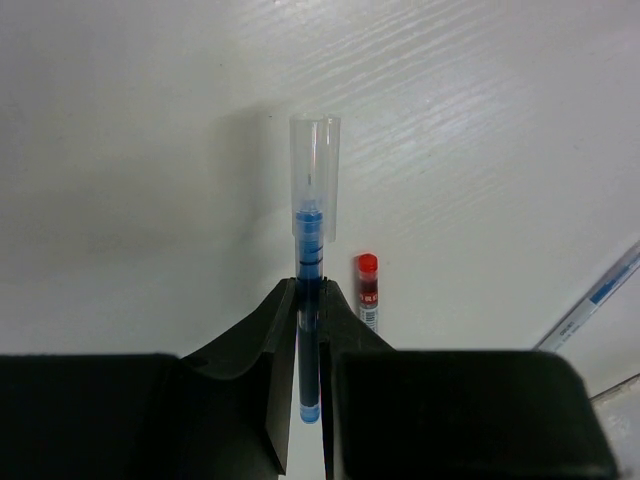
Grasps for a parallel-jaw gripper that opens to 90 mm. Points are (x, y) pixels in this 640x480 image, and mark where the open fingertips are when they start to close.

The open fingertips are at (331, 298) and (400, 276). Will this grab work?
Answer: Yes

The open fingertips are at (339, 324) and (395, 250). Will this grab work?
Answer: No

